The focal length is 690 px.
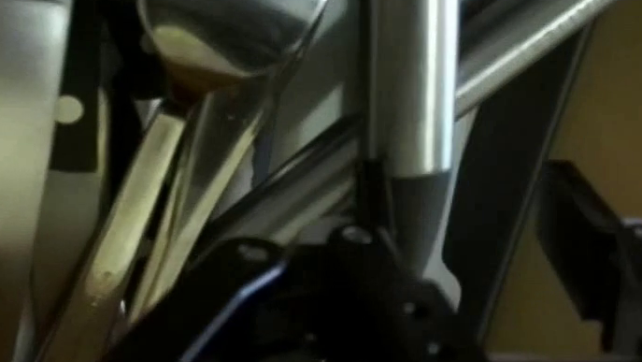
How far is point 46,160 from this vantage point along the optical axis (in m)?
0.160

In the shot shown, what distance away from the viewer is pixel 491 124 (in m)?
0.268

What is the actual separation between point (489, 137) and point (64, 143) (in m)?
0.167

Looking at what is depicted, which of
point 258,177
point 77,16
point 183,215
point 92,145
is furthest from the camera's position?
point 258,177

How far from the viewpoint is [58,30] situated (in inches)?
5.64

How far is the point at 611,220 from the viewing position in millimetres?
134

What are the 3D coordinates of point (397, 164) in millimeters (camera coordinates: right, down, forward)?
(18, -4, 157)

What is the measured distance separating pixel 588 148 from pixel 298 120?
11.0cm

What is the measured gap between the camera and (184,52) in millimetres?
155

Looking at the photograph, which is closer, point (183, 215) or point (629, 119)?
point (183, 215)

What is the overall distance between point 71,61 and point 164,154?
0.035 metres

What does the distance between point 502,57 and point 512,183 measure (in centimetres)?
10.4

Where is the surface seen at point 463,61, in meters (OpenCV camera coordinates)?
(0.038, -0.032, 0.180)

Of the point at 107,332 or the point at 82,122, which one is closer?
the point at 82,122

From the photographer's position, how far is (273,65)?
161 mm

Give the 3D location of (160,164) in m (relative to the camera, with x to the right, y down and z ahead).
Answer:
(-0.041, -0.004, 0.177)

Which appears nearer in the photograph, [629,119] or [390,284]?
[390,284]

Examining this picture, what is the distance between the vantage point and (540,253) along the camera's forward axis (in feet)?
0.930

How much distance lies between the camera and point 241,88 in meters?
0.171

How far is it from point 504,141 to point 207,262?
0.585 ft

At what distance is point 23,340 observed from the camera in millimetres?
196

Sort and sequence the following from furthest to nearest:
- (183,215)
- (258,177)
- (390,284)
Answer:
(258,177)
(183,215)
(390,284)

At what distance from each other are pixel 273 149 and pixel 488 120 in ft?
0.294
